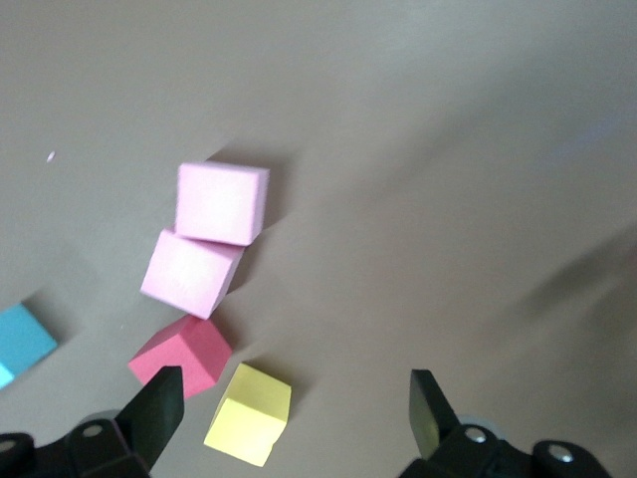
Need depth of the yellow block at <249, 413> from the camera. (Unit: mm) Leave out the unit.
360
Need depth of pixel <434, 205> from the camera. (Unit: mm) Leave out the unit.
370
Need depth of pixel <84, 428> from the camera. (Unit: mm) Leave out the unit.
104
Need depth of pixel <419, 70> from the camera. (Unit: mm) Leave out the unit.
340
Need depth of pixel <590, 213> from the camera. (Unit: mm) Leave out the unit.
370
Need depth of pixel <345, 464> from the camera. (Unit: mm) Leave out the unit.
443
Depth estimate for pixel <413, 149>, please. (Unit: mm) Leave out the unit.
357
